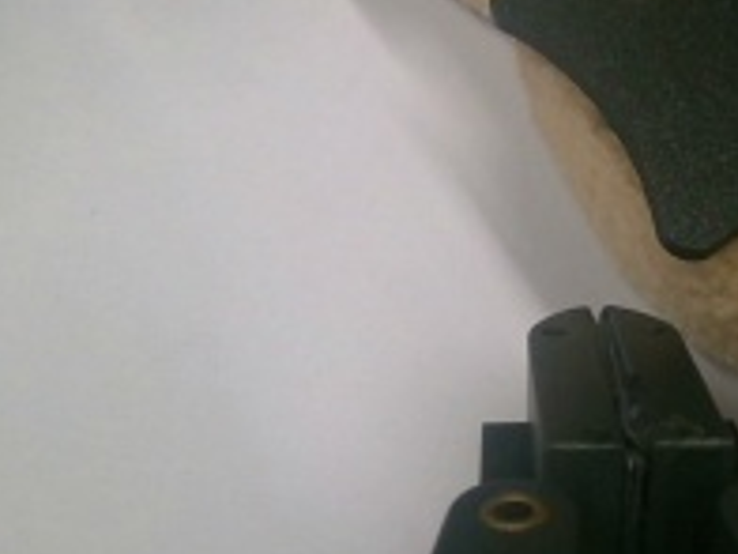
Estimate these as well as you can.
- Could you estimate how far the spot at (190, 114) is from the camera?
- About 17.0 cm.
- Of the two, the spot at (205, 65) and the spot at (532, 371), which one is farther back?
- The spot at (205, 65) is deeper.
- Estimate the camera's range to the spot at (13, 423).
- Approximately 15.1 cm.
- Work out how far the spot at (431, 378) is from the camera's viewpoint.
- 13.2 cm or so.
- Is the separation between the spot at (269, 390) and the camera under 20 cm?
- Yes
